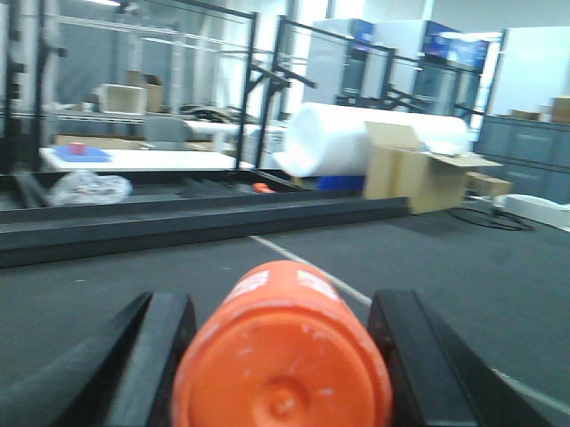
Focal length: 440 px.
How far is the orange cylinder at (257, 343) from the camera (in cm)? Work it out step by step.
Actual span ≈ 3.9 cm
Endpoints: (191, 343), (373, 343)
Span in the image = 373 - 191 = 182 px
Depth = focal length * actual span / span in the image = 440 * 3.9 / 182 = 9.4 cm
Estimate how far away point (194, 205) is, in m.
1.147
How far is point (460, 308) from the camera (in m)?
1.061
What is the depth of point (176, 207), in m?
1.127
